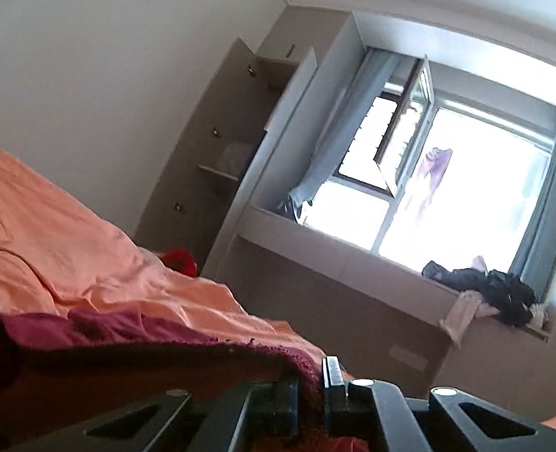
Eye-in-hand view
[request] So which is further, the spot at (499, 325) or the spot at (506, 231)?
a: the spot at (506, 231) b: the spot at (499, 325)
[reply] a
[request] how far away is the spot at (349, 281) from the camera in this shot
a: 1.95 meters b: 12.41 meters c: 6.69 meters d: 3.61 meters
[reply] a
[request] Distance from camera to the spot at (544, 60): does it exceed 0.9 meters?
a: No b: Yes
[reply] b
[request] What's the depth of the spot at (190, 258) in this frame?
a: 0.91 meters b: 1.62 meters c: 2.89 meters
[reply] b
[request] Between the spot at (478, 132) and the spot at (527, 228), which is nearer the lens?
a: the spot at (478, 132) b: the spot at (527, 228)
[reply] b
